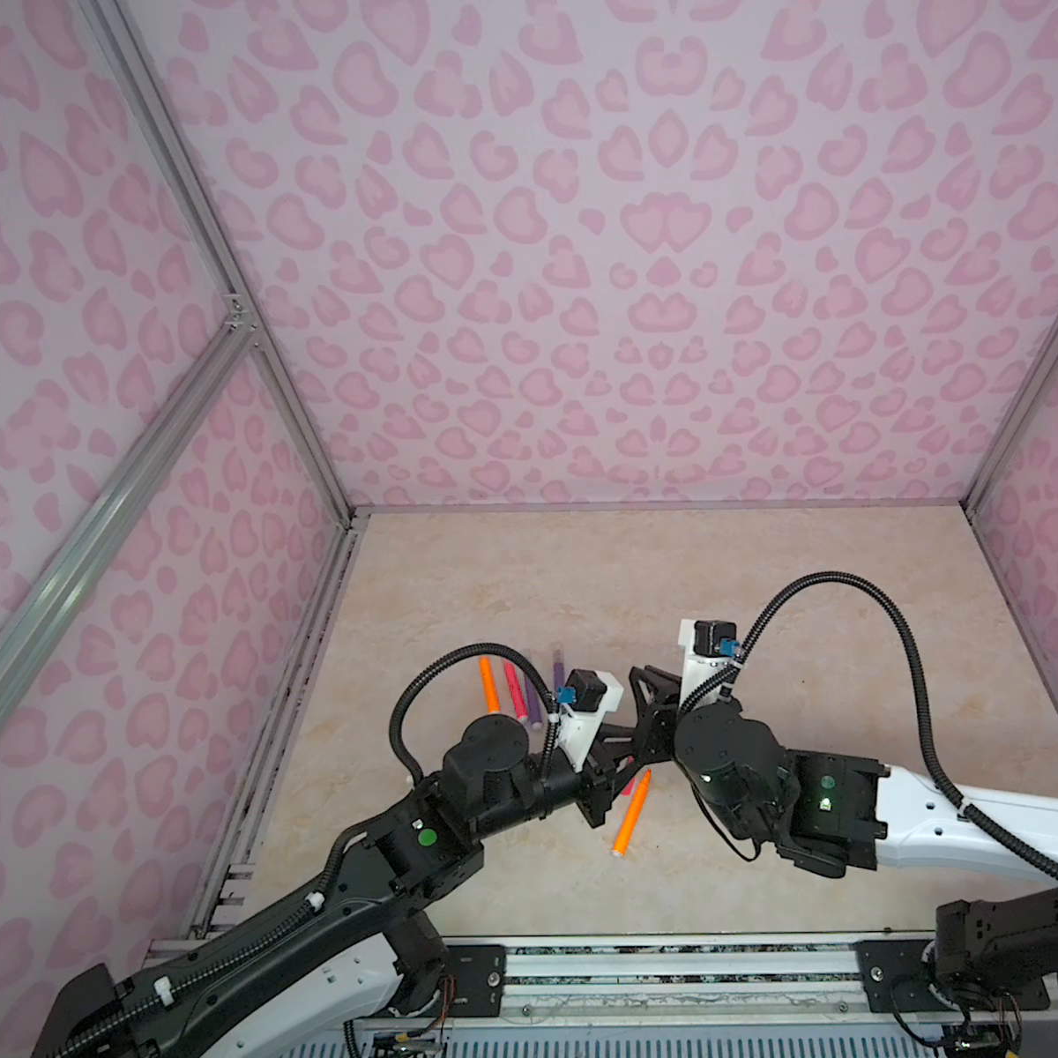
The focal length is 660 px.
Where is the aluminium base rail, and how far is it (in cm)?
(776, 973), 75.9 cm
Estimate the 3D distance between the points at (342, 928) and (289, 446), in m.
0.837
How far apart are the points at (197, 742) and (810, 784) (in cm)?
79.9
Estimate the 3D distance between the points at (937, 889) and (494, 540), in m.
0.854
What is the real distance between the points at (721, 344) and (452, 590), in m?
0.596
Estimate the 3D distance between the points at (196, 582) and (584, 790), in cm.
61.7
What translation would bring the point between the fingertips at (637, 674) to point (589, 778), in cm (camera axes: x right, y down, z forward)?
-4.7, 8.1, -8.5
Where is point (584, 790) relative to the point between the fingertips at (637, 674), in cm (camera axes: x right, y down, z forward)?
-5.2, 9.9, -6.6
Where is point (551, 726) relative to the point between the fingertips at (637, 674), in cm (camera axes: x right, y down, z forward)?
-8.0, 2.9, -10.4
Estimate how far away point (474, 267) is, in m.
0.931
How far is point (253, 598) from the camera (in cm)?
100.1
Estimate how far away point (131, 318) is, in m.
0.756
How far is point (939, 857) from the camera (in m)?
0.478
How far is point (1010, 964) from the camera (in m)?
0.595
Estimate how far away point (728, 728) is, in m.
0.502
